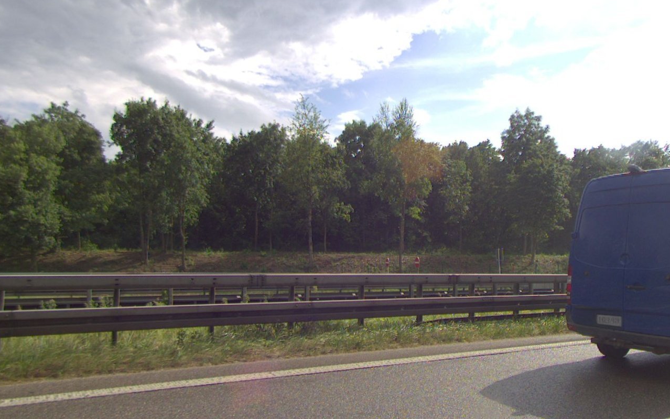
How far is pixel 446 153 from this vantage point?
77.3m

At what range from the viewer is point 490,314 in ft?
33.9

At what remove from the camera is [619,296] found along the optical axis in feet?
20.0

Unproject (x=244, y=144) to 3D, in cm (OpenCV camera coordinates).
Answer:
(-1121, -761, 6540)

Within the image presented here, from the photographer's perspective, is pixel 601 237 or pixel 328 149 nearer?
pixel 601 237

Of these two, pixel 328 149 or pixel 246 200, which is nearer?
pixel 328 149

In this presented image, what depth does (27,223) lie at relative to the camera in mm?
40966

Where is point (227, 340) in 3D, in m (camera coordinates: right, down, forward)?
(-1.55, 1.82, 7.43)

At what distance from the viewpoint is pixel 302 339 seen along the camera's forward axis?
25.5 feet

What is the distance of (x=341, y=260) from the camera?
181ft

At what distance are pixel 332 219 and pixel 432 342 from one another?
5453 centimetres

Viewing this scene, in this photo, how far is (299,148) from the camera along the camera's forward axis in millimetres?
52089

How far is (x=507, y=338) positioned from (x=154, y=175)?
43757 mm

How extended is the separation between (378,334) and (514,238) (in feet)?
215

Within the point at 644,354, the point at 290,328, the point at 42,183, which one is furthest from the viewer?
the point at 42,183

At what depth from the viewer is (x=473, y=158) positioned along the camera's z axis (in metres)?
76.4

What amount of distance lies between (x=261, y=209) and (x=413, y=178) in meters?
24.7

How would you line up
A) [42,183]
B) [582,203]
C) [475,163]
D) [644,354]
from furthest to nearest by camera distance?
[475,163] → [42,183] → [582,203] → [644,354]

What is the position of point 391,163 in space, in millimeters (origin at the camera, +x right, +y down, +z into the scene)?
(5764, -4465, 52385)

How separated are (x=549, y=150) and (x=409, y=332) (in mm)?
63901

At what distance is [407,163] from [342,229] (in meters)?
16.3

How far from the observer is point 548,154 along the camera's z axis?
65.3 metres

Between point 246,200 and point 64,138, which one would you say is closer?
point 64,138
